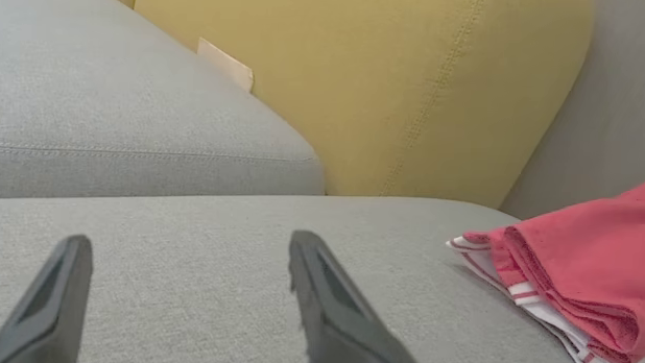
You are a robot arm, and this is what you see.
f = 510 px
How far is the point at (527, 310) from me, looking through this camera?
a. 237 mm
b. 705 mm
c. 137 mm
d. 409 mm
Answer: d.
From where this photo was taken, how far away is the point at (142, 70)?
a. 450 mm
b. 716 mm
Answer: b.
Does the camera see the garment at pixel (637, 277) at a greater distance than the point at (458, 4)?
a. No
b. Yes
Answer: a.
Is the point at (573, 327) farther from the camera than the point at (600, 13), or is it the other way around?
a. the point at (573, 327)
b. the point at (600, 13)
Answer: b.
What's the distance to the point at (314, 174) from the camera position?
a. 764 mm
b. 1184 mm
Answer: a.
Looking at this photo, what's the depth of the point at (186, 17)?
a. 2402 mm
b. 1204 mm
c. 603 mm
Answer: b.
